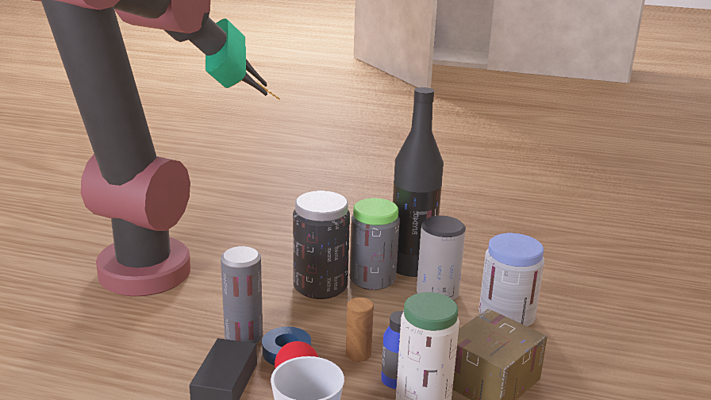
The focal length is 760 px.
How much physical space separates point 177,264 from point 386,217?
0.331 metres

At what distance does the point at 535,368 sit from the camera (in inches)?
38.58

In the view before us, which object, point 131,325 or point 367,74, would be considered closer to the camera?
point 131,325

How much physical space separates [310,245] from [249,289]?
0.479 ft

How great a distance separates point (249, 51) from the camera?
8.283ft

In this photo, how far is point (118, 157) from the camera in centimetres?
107.1

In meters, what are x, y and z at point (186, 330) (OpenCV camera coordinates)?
(-0.239, 0.185, 1.081)

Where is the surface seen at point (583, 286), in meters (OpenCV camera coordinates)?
(0.366, 0.138, 1.226)

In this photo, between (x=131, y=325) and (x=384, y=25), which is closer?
(x=131, y=325)

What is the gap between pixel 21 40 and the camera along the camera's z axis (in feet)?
8.419

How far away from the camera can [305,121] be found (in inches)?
75.12

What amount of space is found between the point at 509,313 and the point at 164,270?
519mm

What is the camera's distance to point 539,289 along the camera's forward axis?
1.095 m

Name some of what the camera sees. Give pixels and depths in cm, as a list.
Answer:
- cylinder (359,328): 100.4 cm
- jar (374,244): 115.3 cm
- can (441,255): 112.4 cm
- bottle (416,182): 116.5 cm

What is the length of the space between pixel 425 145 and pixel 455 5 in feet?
4.880

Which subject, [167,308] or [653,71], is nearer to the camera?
[167,308]

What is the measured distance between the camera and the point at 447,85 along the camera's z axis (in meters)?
2.241

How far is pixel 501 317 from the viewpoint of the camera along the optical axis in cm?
101.1
